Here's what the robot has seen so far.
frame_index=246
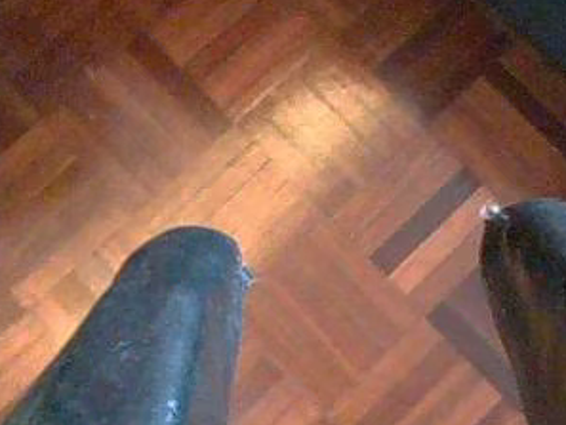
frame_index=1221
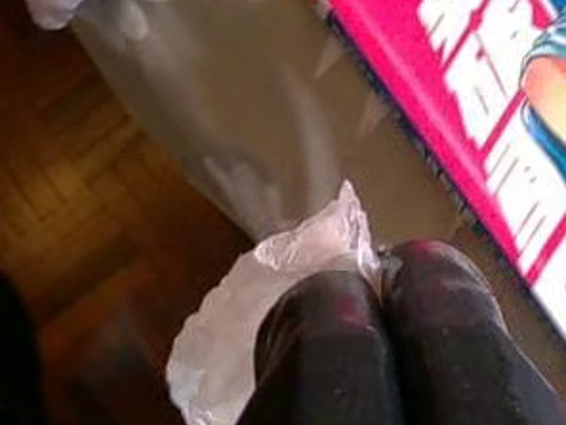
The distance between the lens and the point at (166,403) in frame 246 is 6 centimeters.
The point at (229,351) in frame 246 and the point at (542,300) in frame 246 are 3 centimeters apart.
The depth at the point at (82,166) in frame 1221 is 69 centimeters.
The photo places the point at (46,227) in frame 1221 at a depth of 69 centimeters.
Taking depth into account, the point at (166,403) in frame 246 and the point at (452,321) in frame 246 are 64 centimeters apart.
